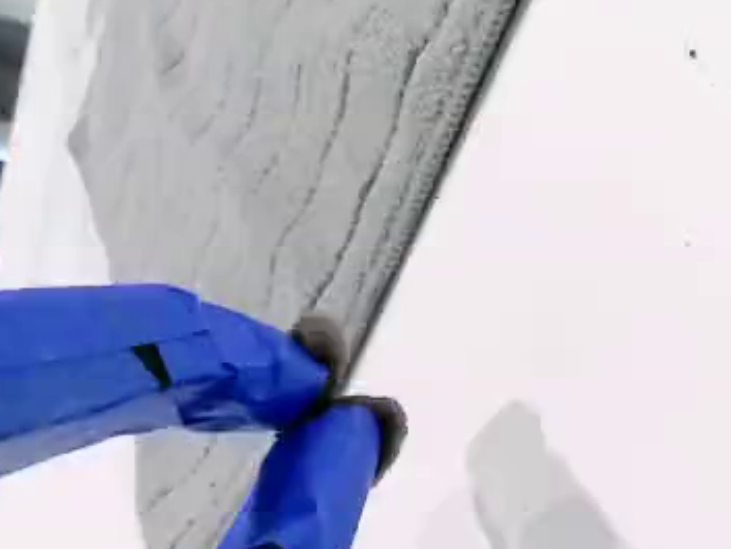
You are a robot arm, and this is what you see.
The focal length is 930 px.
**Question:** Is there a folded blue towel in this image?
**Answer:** nope

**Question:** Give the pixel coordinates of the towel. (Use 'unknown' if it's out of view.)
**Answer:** 286,65

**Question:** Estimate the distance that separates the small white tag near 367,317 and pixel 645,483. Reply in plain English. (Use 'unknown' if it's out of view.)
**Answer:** unknown

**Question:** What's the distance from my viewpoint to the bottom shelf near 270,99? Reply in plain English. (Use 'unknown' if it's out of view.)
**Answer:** unknown

